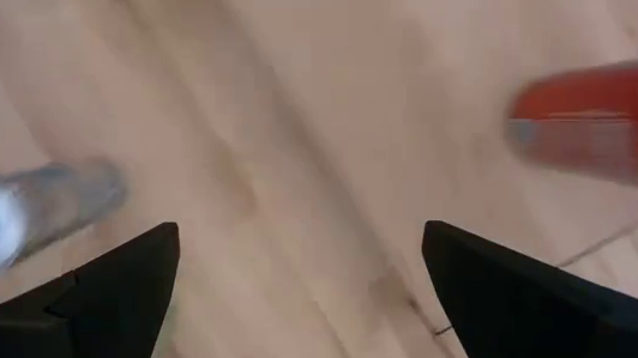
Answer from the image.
**Question:** How far ahead, along the approach direction, is the red can from the gripper fingers (mm)? Number only.
**Answer:** 109

**Question:** How much left-right adjustment before the fingers are lined up with the red can (mm)?
**Answer:** 158 right

**Question:** Up-down offset from the TCP line to the red can, per the wrist camera (mm)?
**Answer:** 11 up

